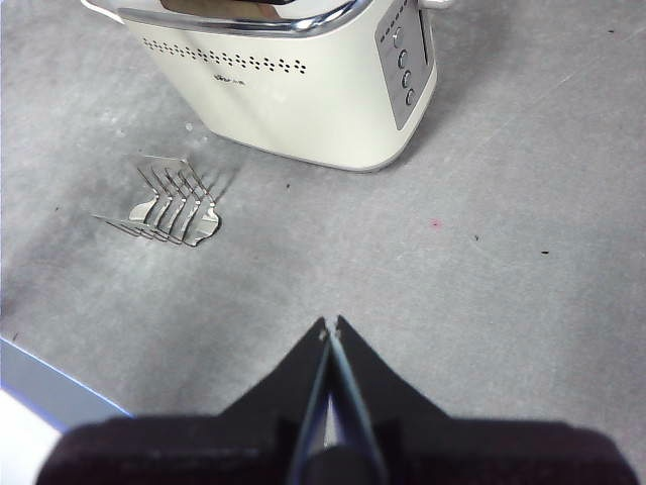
Along the camera's viewing axis, the toaster at pixel [304, 91] is 35.0 cm out.
Along the camera's viewing axis, the point at [543, 342] is 33.6 cm out.
The point at [193, 29] has a depth from the camera of 34.0 cm.
The distance between the lens and the point at [616, 272] is 34.3 cm.
